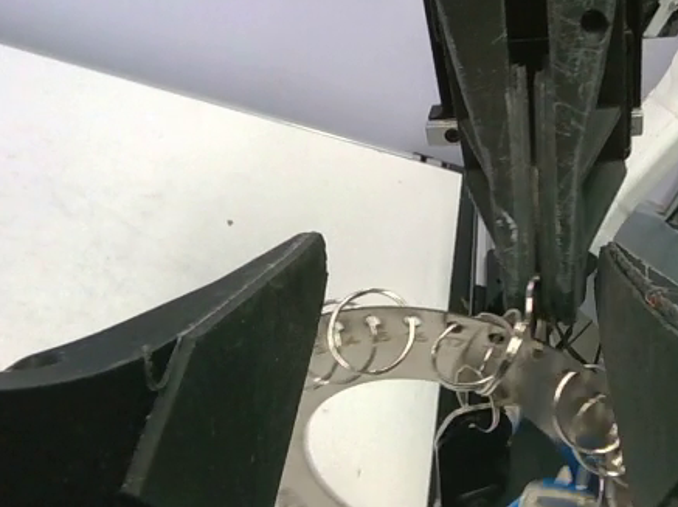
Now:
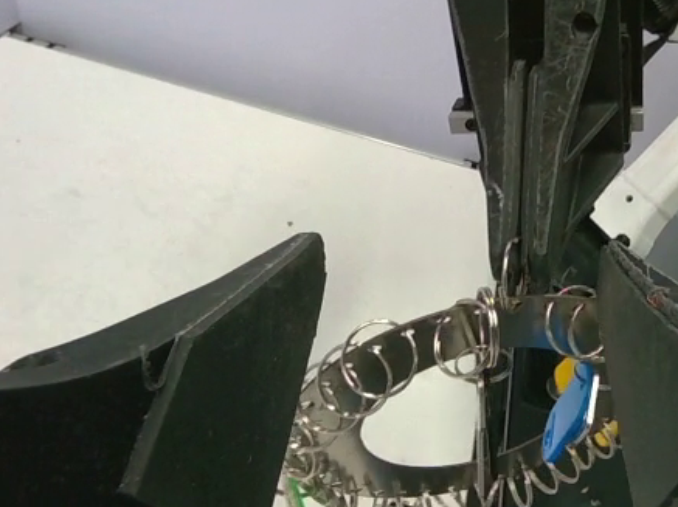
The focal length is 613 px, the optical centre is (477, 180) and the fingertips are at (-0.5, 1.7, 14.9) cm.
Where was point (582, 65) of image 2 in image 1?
[595, 71]
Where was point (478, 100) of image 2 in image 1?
[477, 114]
